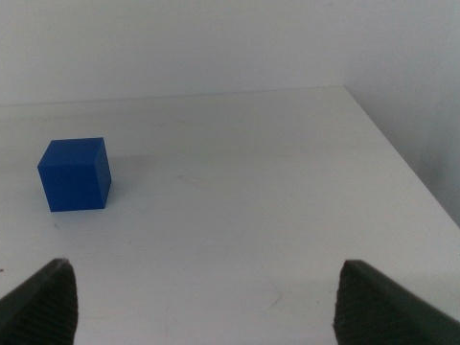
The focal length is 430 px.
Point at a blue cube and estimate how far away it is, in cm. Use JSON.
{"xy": [73, 166], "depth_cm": 38.3}
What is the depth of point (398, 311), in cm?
8.9
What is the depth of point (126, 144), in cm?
51.9
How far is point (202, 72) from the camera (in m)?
0.635
